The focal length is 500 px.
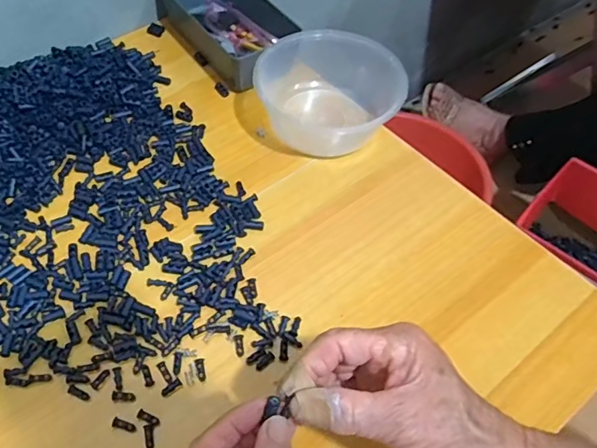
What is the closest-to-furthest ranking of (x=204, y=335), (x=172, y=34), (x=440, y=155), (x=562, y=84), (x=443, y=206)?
(x=204, y=335) < (x=443, y=206) < (x=172, y=34) < (x=440, y=155) < (x=562, y=84)

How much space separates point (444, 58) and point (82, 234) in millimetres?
1249

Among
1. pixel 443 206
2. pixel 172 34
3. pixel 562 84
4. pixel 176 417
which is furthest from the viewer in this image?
pixel 562 84

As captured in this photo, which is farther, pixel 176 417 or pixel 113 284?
pixel 113 284

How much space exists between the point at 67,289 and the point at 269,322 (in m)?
0.171

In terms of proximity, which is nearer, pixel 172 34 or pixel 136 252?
pixel 136 252

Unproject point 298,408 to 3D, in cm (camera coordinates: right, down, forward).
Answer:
(-0.1, 10.3, 28.0)

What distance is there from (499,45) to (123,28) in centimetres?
109.4

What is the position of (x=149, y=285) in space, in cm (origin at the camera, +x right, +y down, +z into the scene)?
(-12.7, 5.2, 40.7)

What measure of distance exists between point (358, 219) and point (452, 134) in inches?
26.30

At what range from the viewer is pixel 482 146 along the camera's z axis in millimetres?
1148

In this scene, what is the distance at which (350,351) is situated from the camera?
0.293m

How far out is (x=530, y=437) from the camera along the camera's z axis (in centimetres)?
29.0

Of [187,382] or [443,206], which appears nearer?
[187,382]

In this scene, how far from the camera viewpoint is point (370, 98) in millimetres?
549

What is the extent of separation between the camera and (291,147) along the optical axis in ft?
1.673

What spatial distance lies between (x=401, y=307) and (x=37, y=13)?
477 millimetres

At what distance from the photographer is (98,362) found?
0.366 metres

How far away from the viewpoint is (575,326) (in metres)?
0.432

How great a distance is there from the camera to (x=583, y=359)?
415mm

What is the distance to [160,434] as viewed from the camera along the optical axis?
13.56 inches

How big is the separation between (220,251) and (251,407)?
177 mm

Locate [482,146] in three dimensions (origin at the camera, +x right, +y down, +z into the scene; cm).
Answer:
(38.8, -16.6, 114.9)
